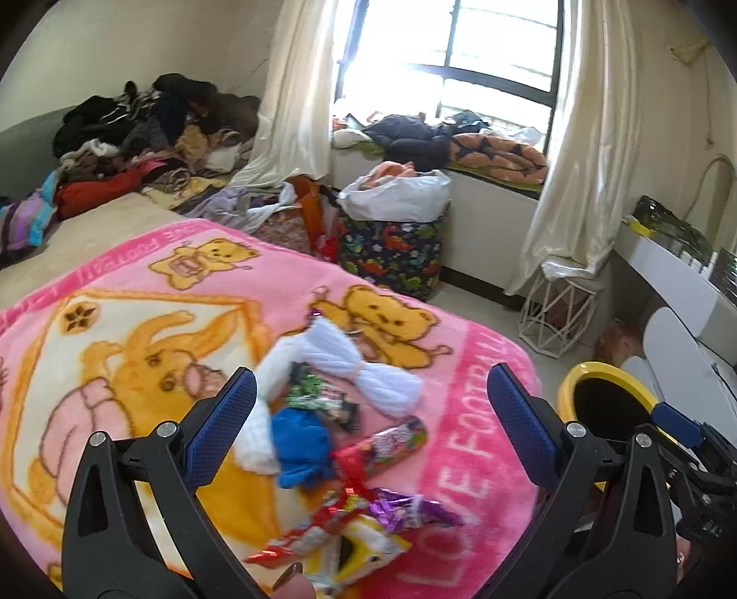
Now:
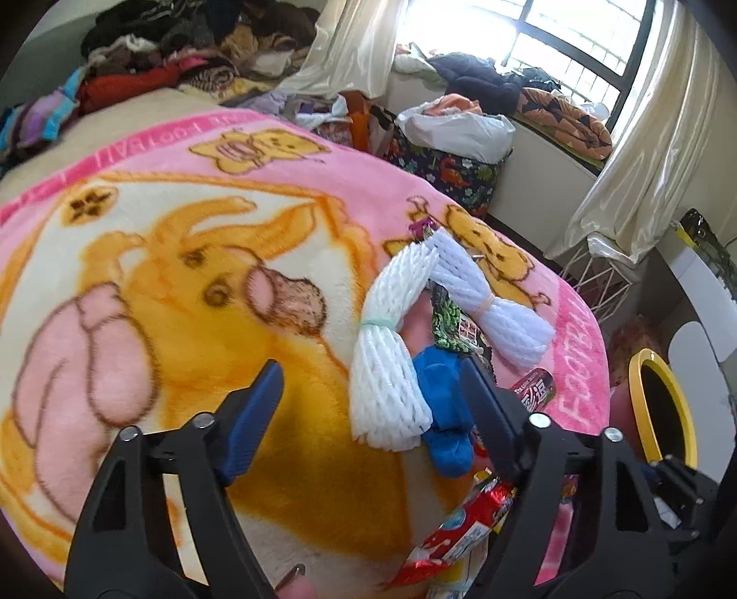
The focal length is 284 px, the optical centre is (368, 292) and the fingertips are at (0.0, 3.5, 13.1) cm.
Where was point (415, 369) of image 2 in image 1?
[273, 422]
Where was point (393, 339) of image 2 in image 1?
[259, 405]
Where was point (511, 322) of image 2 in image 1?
[375, 382]
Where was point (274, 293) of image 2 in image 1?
[201, 381]
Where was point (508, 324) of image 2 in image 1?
[372, 384]
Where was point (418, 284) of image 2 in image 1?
[281, 367]
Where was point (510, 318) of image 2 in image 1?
[375, 378]
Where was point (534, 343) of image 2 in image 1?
[398, 395]
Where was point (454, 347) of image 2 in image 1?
[303, 407]
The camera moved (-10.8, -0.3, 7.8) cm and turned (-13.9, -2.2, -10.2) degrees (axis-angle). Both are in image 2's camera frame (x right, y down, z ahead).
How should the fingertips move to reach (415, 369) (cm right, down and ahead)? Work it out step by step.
Match in image 1: (273, 422)
Lens distortion: too large to triangulate
Estimated depth: about 14.8 cm
Right of the camera: about 2.6 cm
Down from the camera: about 4.1 cm
Offset = (right, down, depth) - fingertips = (2.6, 4.1, 14.8) - (0.0, 3.5, 13.1) = (2.6, 0.6, 1.7) cm
Would the fingertips close on that exact spot? maybe
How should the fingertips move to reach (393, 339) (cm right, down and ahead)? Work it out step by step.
Match in image 1: (259, 405)
Lens distortion: too large to triangulate
Estimated depth: about 15.2 cm
Right of the camera = (x - centre x) * depth / focal length = (393 - 368) * 15.2 / 284 = 1.3 cm
Down from the camera = (y - centre y) * depth / focal length = (339 - 292) * 15.2 / 284 = 2.5 cm
Offset = (right, down, depth) - fingertips = (1.3, 2.5, 15.2) - (0.0, 3.5, 13.1) = (1.3, -1.0, 2.1) cm
Would the fingertips close on that exact spot? no
